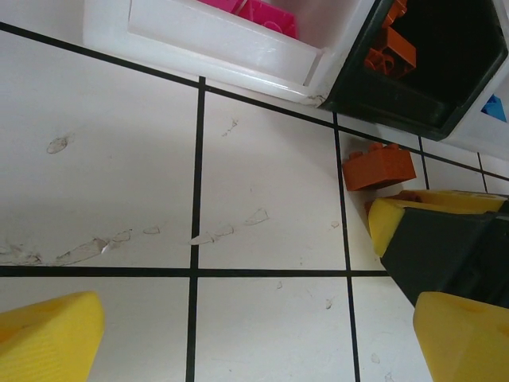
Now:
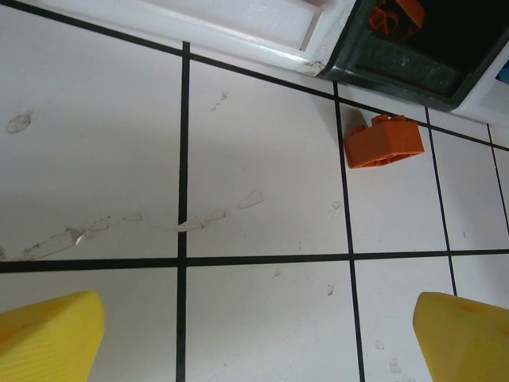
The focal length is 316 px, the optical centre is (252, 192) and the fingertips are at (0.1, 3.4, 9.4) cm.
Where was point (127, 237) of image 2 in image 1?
[146, 248]
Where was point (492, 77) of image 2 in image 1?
[478, 110]
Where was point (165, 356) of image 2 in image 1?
[176, 359]
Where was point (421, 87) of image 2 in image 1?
[413, 118]
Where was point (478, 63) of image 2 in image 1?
[465, 98]
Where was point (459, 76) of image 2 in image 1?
[447, 109]
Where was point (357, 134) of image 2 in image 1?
[354, 160]
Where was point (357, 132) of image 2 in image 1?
[355, 158]
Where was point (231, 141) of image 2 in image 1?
[240, 163]
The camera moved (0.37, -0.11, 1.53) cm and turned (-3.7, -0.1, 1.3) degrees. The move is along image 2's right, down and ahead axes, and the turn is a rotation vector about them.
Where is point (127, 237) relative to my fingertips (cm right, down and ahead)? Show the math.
In image 1: (146, 248)
Lens distortion: small
Corrected for the turn = (146, 248) rotated by (3.7, 0.1, -1.3) degrees = (149, 229)
Disparity in x = 149 - 127 = 22 px
Pixels from centre = 149 - 252 = -103 px
Depth = (focal length * move right - pixels from centre * move ahead) / disparity = (316 * 0.37 - (-103) * 1.53) / 22 = (116.92 - (-157.59)) / 22 = 274.51 / 22 = 12.5 cm
Right of the camera = (x - centre x) * depth / focal length = (127 - 252) * 12.5 / 316 = -4.9 cm
Down from the camera = (y - centre y) * depth / focal length = (237 - 192) * 12.5 / 316 = 1.8 cm
Offset = (right, down, depth) - fingertips = (-4.9, 1.8, 12.5) - (0.1, 3.4, 9.4) = (-5.0, -1.6, 3.1) cm
Between the fingers? no
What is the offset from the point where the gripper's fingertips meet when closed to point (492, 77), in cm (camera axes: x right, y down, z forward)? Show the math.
In image 1: (478, 110)
Lens distortion: small
Corrected for the turn = (478, 110) rotated by (3.7, 0.1, -1.3) degrees = (481, 82)
Disparity in x = 481 - 492 = -11 px
Pixels from centre = 481 - 252 = 229 px
Depth = (focal length * move right - pixels from centre * move ahead) / disparity = (316 * 0.37 - 229 * 1.53) / (-11) = (116.92 - 350.37) / (-11) = -233.45 / (-11) = 21.2 cm
Right of the camera: about 16.3 cm
Down from the camera: about -7.8 cm
Offset = (right, down, depth) - fingertips = (16.3, -7.8, 21.2) - (0.1, 3.4, 9.4) = (16.2, -11.2, 11.8) cm
Between the fingers? no
